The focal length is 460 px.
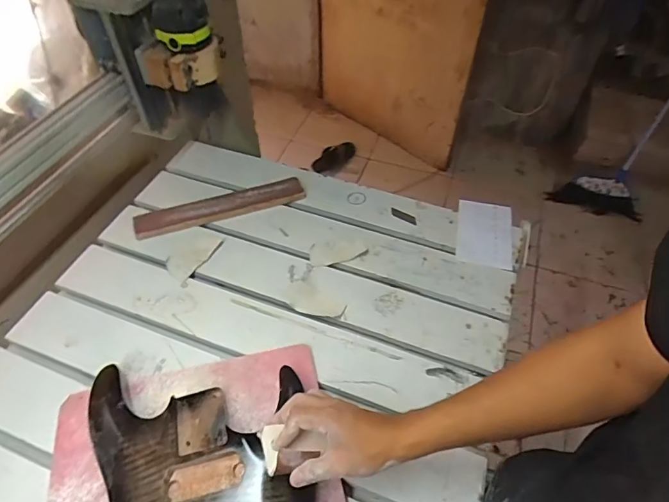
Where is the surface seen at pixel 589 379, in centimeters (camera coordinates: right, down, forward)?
(23.0, 11.6, 41.1)

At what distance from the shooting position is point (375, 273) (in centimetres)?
75.3

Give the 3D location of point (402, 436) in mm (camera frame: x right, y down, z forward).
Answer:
(69, 191, 468)

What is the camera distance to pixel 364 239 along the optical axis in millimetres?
798

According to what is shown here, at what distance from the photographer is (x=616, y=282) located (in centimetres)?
167.6

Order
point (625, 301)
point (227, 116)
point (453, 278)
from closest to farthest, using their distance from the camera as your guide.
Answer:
point (453, 278), point (227, 116), point (625, 301)

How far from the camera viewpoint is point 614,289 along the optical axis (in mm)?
1664

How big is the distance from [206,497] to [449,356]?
36.7cm

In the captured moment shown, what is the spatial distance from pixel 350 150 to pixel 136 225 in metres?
1.468

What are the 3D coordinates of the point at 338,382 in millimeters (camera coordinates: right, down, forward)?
(6, 182, 631)

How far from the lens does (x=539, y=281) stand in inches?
66.57

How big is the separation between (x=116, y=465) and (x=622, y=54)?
223.8 cm

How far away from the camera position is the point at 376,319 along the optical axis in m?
0.694

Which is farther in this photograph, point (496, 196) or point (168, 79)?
point (496, 196)

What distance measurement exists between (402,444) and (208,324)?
0.350m

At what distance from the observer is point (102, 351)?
0.655 meters

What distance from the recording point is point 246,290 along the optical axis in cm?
72.3

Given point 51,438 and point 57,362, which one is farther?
point 57,362

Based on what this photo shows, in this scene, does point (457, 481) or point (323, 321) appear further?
point (323, 321)

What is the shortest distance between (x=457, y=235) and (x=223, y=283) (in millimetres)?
405

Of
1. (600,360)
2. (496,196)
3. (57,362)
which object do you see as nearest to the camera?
(600,360)

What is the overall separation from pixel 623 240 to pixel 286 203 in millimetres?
1512

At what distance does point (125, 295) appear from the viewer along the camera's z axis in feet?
2.336
